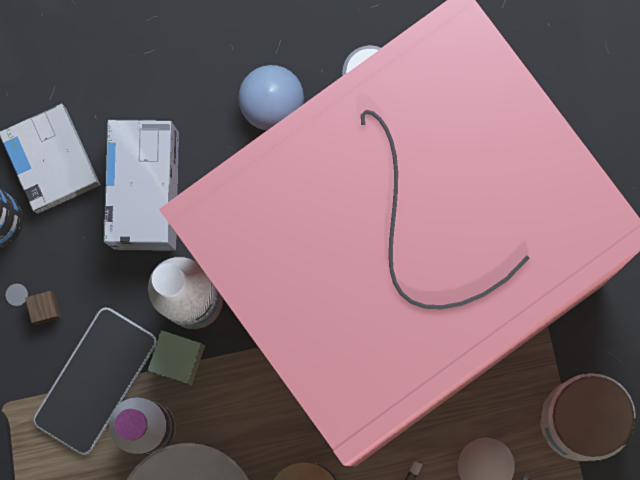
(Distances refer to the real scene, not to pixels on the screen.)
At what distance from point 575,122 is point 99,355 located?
544mm

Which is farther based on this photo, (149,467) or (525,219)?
(149,467)

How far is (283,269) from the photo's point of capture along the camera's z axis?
1710 mm

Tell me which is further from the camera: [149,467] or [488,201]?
[149,467]

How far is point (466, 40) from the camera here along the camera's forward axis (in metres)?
1.725

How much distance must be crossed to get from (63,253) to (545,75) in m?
0.530

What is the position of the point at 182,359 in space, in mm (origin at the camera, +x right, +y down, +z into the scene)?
(-138, 120, 2089)

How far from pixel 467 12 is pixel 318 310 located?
0.277 metres

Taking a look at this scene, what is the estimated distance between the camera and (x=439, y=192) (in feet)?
5.617

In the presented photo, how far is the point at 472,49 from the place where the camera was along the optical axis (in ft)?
5.657

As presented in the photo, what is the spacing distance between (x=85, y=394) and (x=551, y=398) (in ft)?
1.566

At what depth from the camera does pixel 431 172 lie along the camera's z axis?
171.4 cm

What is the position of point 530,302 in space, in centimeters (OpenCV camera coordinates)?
(17.2, 5.1, 169.9)

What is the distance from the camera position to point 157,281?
1.909 metres

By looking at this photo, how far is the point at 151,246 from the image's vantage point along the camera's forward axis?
83.02 inches

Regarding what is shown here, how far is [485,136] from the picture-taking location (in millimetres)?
1716

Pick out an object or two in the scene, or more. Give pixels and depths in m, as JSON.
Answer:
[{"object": "cube", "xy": [43, 307], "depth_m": 2.117}, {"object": "box", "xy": [49, 158], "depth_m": 2.132}]
